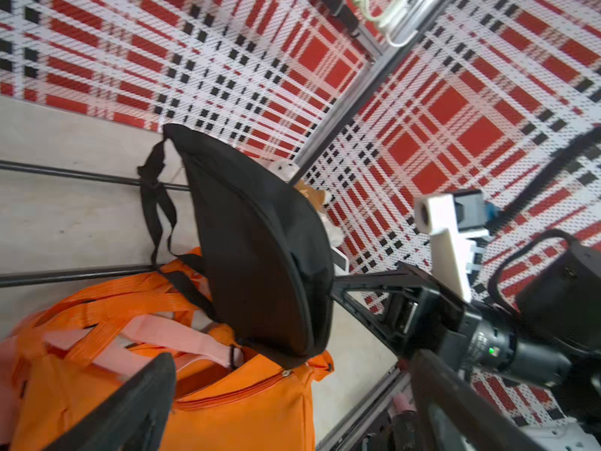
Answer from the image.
How far left/right, up/down and in/out from the fingertips is the orange bag at (247, 407)?
A. right by 5.7cm, then down by 25.4cm, then forward by 12.6cm B. left by 5.7cm, then down by 25.4cm, then forward by 12.6cm C. left by 5.7cm, then up by 25.4cm, then forward by 12.6cm D. right by 5.7cm, then up by 25.4cm, then forward by 12.6cm
B.
Check whether the black bag at (267, 265) sits less than 9cm away from the jaw tips.
A. No B. Yes
A.
